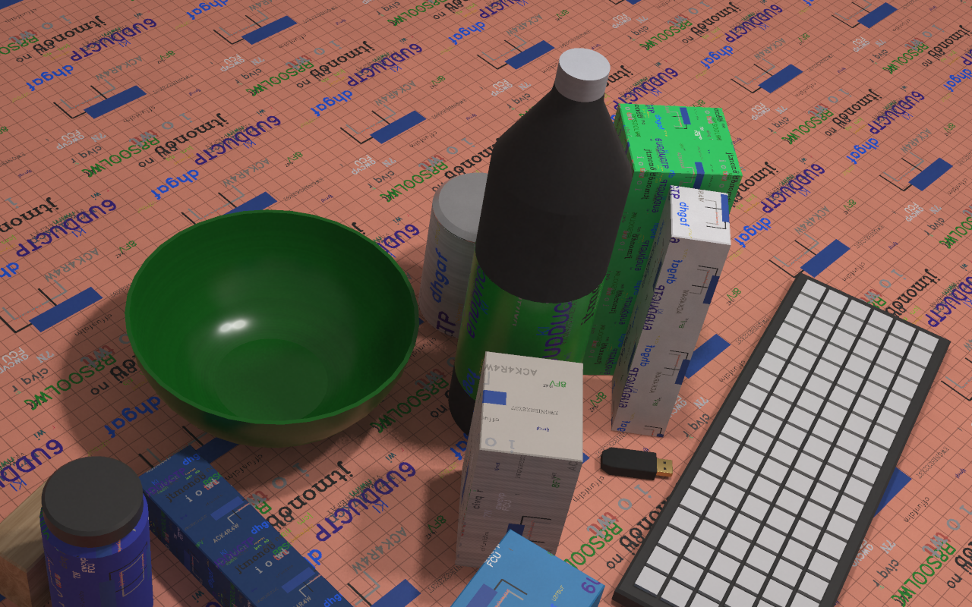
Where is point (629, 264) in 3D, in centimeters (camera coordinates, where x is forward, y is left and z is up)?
(102.7, -9.9, 2.7)

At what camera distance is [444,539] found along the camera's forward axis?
3.262 feet

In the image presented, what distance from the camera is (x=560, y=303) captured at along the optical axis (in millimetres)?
942

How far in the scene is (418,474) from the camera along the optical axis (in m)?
1.028

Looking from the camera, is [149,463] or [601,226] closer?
[601,226]

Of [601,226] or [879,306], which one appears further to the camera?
[879,306]

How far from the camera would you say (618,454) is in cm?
105.0

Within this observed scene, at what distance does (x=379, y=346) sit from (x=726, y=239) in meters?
0.270

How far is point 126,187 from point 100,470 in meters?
0.392

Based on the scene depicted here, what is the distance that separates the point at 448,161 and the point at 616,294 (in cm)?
26.7

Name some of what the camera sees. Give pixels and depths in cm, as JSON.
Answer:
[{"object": "bowl", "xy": [271, 325], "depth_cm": 109.4}, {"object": "box", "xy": [520, 454], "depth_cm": 89.2}]

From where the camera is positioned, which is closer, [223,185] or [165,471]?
[165,471]

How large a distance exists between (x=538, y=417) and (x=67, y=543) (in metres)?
0.285

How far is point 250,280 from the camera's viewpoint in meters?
1.092

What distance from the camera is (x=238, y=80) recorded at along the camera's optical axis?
1.292m

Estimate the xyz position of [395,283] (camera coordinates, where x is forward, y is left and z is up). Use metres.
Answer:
(1.057, 0.065, 0.014)

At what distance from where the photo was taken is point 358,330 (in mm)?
1082

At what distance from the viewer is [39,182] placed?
117.5cm
